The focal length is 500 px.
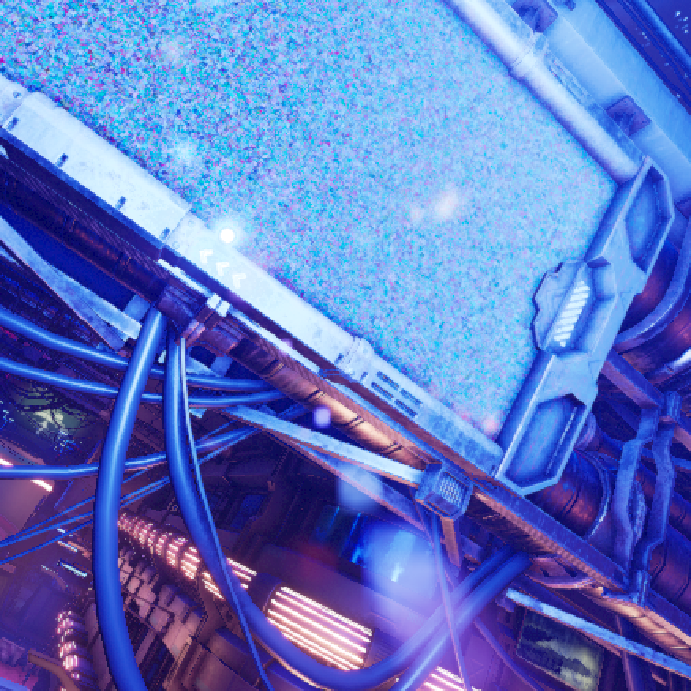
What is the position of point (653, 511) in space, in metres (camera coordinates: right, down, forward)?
(3.45, 1.90, 5.92)

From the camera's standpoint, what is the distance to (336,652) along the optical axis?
814 cm

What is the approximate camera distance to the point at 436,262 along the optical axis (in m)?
3.76

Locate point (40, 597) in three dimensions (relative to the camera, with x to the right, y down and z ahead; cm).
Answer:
(-2133, 1761, 3239)

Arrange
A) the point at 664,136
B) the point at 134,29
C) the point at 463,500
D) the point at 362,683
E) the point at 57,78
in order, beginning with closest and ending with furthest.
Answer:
the point at 57,78 → the point at 134,29 → the point at 463,500 → the point at 362,683 → the point at 664,136

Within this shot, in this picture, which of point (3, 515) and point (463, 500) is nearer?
point (463, 500)

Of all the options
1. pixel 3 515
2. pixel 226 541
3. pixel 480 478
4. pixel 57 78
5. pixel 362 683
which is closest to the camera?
pixel 57 78

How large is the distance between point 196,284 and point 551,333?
9.02 feet

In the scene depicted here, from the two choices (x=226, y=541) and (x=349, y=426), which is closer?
(x=349, y=426)

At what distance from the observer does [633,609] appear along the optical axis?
6.21 m

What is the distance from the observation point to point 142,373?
4.19 metres

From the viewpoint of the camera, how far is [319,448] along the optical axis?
4.80 m

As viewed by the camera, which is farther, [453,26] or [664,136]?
[664,136]

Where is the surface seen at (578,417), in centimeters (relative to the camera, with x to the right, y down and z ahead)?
(177, 57, 404)

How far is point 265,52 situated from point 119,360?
9.78ft

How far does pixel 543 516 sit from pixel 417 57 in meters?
4.04

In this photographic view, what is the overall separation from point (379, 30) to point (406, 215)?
4.27 ft

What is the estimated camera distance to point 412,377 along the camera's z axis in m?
3.59

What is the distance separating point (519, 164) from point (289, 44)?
6.46 feet

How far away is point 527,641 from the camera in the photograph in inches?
419

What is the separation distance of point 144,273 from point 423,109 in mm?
2510

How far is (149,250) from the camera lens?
113 inches

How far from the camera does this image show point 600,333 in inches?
164
